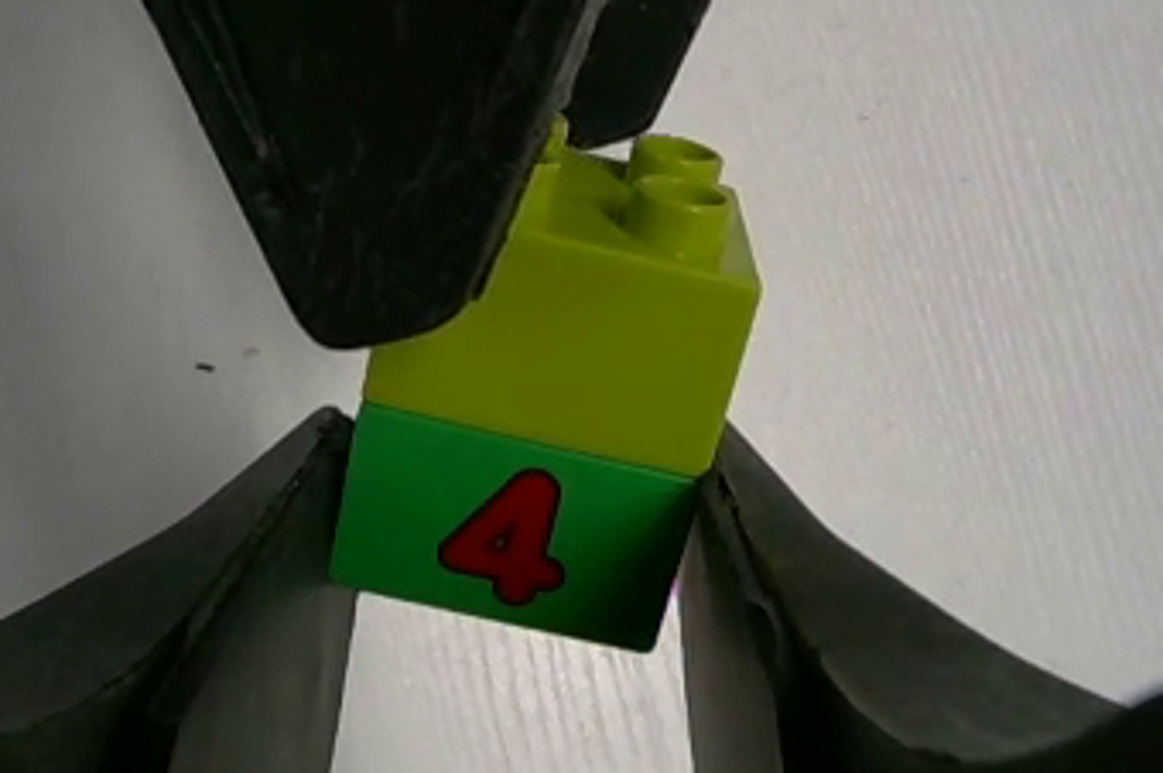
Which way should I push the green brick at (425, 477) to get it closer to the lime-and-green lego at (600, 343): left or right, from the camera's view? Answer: Right
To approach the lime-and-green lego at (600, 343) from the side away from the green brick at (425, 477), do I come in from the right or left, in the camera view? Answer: Right
